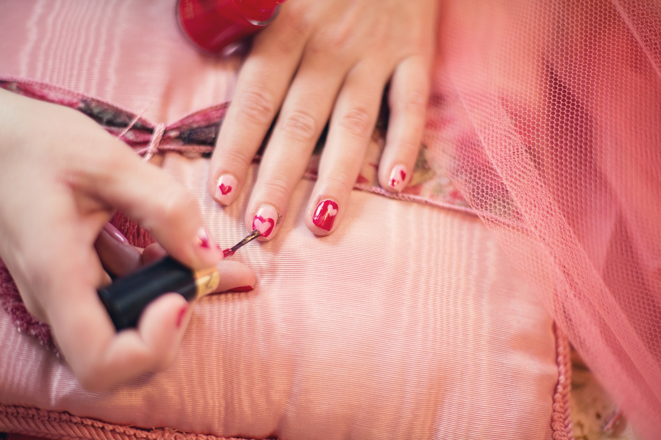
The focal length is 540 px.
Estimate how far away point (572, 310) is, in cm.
28.4
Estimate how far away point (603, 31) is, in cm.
28.0
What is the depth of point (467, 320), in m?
0.281
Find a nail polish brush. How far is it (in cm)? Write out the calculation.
Position in the image: (158, 285)
Opposite edges: (105, 306), (258, 236)
Size in pixels = sqrt((258 - 105)^2 + (306 - 236)^2) = 168 px
Real size ≈ 6.5 cm
Depth = focal length * real size / size in pixels = 540 * 6.5 / 168 = 20.9 cm
